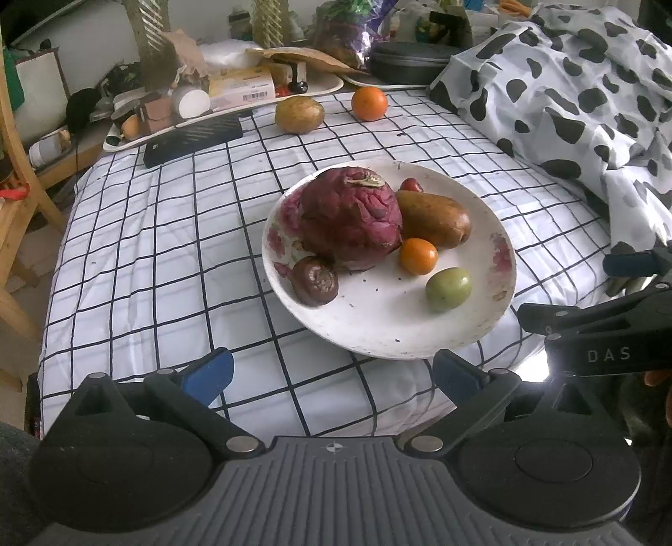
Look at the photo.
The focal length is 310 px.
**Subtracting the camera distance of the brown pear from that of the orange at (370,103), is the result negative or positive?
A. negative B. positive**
B

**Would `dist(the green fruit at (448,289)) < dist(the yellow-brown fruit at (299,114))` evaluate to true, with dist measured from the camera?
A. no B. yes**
B

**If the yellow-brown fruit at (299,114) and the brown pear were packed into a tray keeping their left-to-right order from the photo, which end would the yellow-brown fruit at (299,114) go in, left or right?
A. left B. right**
A

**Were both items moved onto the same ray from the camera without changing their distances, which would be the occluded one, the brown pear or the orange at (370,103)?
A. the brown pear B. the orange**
B

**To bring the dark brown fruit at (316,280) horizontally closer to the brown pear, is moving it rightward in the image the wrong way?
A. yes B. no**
B

